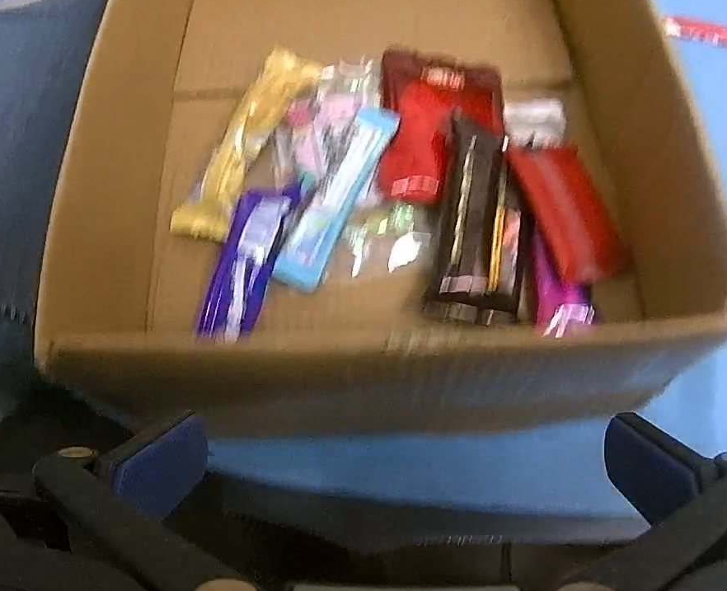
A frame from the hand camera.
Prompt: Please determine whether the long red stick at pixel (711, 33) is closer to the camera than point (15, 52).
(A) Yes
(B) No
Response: (B) No

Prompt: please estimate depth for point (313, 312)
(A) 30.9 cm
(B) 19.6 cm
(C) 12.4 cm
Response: (A) 30.9 cm

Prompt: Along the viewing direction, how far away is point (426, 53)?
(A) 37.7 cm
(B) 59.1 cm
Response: (A) 37.7 cm

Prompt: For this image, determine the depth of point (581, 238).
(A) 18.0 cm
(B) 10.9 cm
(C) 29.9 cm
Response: (C) 29.9 cm

